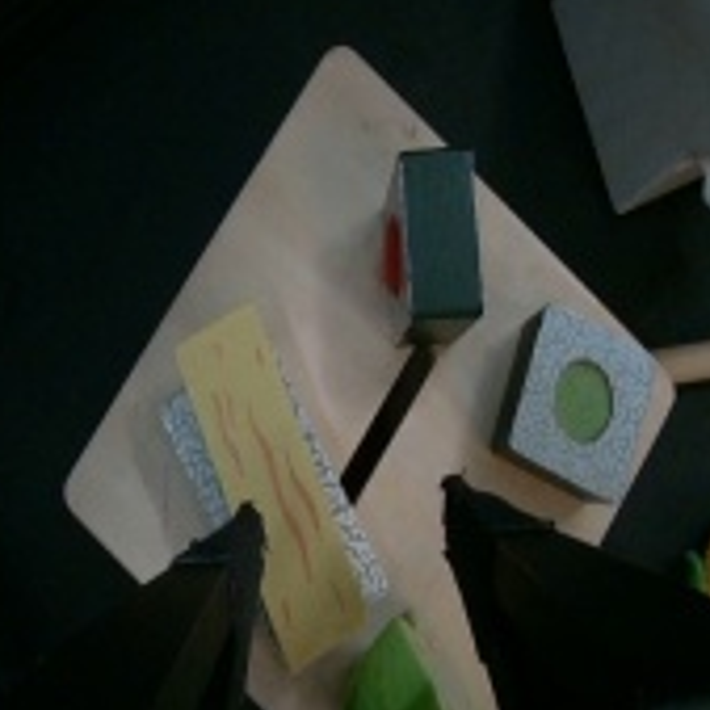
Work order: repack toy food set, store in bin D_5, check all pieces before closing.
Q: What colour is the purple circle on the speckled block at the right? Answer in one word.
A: Green
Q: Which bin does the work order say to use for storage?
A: The work order says to use bin D_5.
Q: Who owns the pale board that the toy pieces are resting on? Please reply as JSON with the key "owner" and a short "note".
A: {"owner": null, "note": "The photo can't show who owns the board."}
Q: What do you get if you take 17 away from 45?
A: It's 28
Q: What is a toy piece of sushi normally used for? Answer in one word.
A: Play
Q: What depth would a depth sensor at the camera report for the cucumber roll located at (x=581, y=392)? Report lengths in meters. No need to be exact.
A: 0.20m
